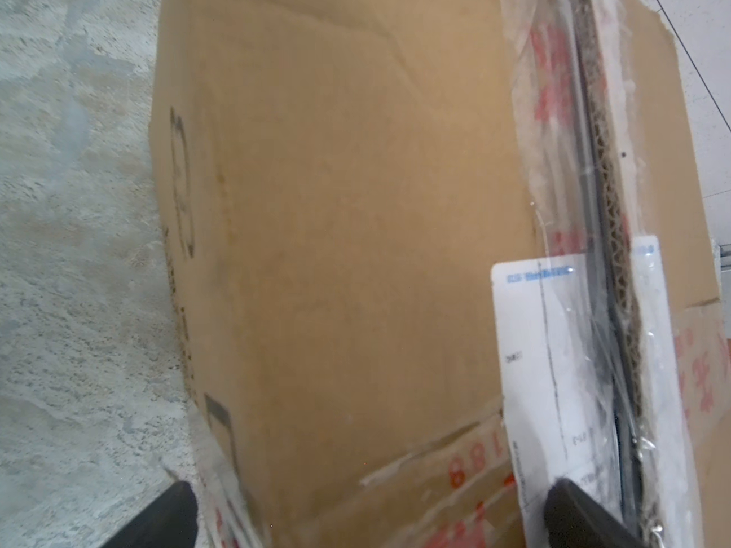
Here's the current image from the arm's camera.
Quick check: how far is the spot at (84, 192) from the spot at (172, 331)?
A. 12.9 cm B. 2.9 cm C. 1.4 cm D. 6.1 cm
D.
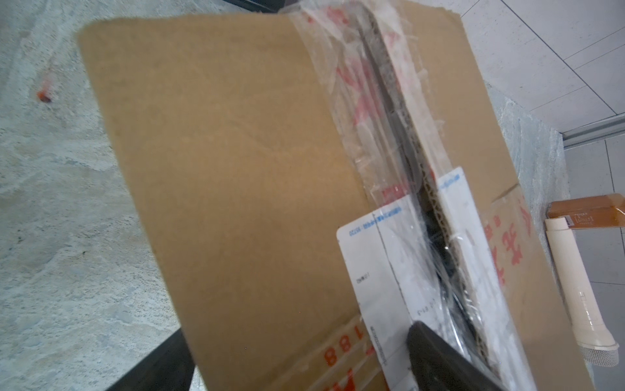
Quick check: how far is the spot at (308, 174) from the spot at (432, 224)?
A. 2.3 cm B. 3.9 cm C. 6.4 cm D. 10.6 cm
C.
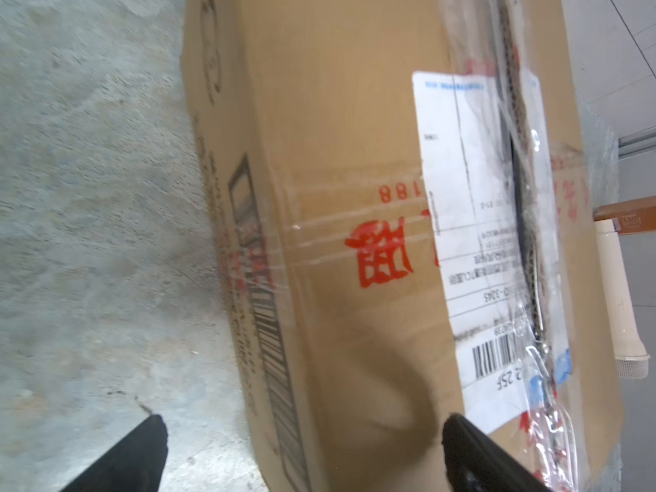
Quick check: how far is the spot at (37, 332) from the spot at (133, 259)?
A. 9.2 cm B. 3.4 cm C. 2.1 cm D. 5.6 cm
D.
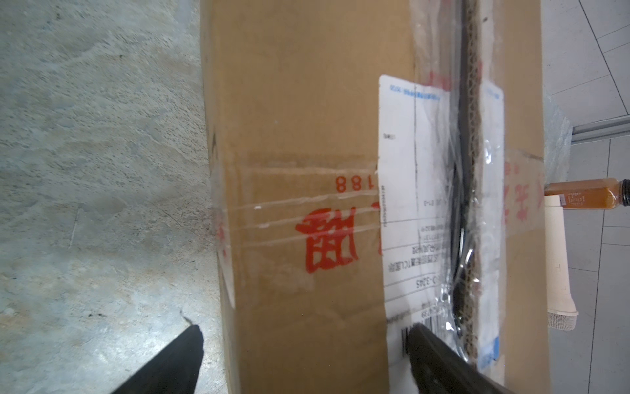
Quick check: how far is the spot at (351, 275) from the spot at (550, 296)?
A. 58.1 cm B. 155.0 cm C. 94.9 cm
A.
